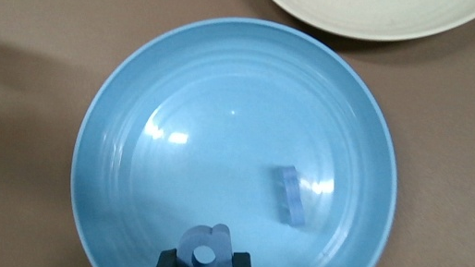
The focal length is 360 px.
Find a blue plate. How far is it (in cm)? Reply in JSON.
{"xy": [225, 102], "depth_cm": 24.5}
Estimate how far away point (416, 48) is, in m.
0.240
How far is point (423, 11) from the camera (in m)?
0.235
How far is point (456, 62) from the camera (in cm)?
23.6
